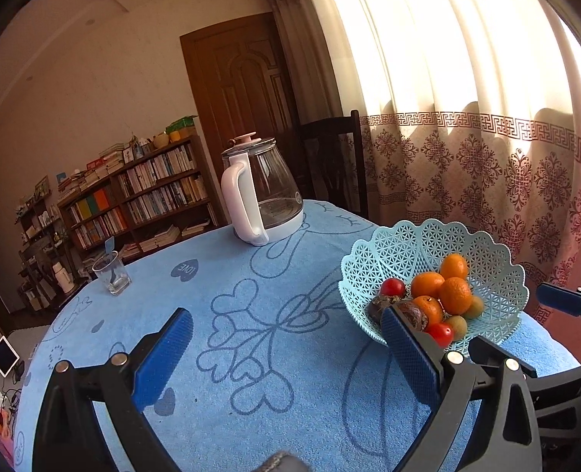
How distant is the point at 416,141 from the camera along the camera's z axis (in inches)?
29.10

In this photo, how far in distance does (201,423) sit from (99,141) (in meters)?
2.375

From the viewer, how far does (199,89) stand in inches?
63.02

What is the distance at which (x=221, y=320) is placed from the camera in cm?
28.7

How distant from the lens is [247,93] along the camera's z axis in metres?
1.704

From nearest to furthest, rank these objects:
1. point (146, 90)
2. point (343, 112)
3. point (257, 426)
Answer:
point (257, 426) → point (343, 112) → point (146, 90)

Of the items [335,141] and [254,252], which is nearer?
[254,252]

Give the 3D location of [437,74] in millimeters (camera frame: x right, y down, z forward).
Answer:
(445, -491, 478)

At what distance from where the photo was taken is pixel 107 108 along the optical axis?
4.621 feet

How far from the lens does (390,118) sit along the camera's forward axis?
0.912 meters

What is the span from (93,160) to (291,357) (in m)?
2.403

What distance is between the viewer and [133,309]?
1.119 feet

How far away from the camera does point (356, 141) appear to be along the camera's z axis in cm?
107.6

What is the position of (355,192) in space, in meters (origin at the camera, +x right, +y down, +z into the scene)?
(0.364, -0.244, 1.276)

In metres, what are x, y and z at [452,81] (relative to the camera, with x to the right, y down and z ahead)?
(0.490, -0.470, 0.466)

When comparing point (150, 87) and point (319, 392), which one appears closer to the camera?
point (319, 392)

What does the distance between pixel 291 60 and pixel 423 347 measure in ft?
6.122

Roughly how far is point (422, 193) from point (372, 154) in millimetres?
407

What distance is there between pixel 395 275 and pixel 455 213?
58.7 centimetres

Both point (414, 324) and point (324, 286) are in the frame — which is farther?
point (324, 286)

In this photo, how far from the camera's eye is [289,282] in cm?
32.7

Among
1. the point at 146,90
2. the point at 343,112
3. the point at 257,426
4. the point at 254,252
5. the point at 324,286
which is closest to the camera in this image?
the point at 257,426

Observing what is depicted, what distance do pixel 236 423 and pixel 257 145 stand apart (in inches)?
16.04
